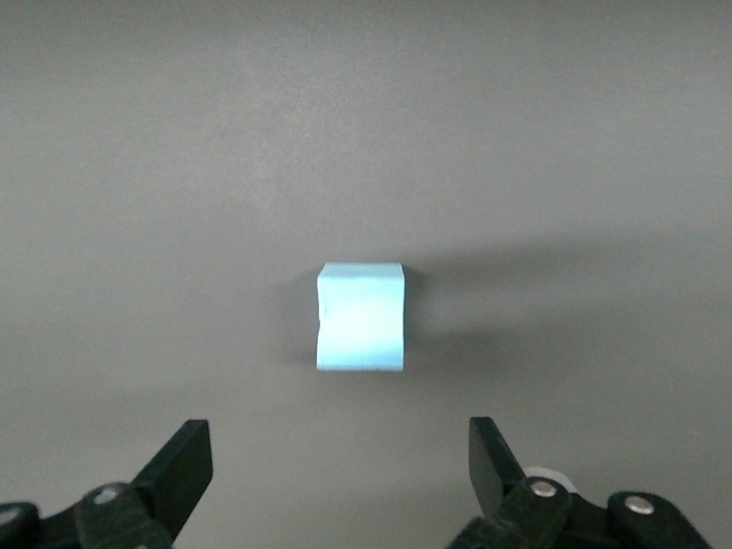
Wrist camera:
[request] What's the range from the camera to pixel (350, 82)? In millimetres, please. No need to be exact.
[reply] Roughly 309 millimetres
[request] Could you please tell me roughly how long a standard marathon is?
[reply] About 42 kilometres
[request] I'm trying to figure out if pixel (339, 458) or pixel (550, 120) is closer to the camera. Which?
[reply] Pixel (550, 120)
[request] From the camera, how far is the small sky-blue foam-like cube @ (361, 317)? In millimetres, please. No need to be exact.
[reply] Roughly 287 millimetres
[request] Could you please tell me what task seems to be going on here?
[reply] Probably picking up an object
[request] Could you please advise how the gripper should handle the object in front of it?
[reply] Grip it gently by opposite sides
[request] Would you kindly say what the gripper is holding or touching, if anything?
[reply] The gripper doesn't appear to be holding or touching anything.
[request] Find the distance between pixel (404, 361) and the camera. In millimetres, please. No need to be exact.
[reply] Roughly 347 millimetres
